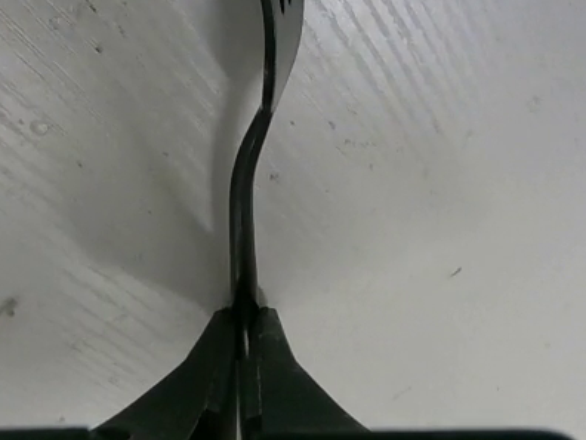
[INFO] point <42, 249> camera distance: 13.0 cm.
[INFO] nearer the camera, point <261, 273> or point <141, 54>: Point <141, 54>.
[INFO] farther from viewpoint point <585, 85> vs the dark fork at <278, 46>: Point <585, 85>.
